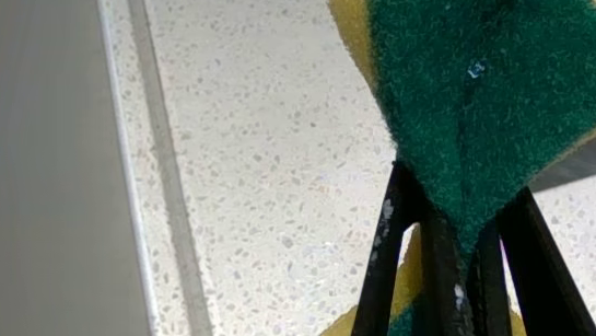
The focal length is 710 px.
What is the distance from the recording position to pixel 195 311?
1.094 ft

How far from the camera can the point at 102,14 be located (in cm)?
43.2

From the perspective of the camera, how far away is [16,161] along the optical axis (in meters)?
0.273

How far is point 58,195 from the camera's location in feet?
0.965

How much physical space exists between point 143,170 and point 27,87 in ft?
0.269

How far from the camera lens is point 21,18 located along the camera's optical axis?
32.8cm

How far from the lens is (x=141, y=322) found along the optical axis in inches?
12.61

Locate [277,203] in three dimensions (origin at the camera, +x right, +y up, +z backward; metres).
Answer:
(-0.009, -0.018, -0.361)

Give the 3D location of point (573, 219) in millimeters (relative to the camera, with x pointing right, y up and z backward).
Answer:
(133, -25, -330)

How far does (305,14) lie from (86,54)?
0.123m

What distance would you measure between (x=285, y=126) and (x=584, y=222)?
0.529 ft

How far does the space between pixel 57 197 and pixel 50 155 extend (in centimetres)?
2.0

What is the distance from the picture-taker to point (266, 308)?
33.4cm

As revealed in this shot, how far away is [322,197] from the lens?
0.359m

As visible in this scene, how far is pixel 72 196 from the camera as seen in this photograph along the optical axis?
304 mm

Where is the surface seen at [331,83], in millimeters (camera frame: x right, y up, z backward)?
(20, 46, -395)
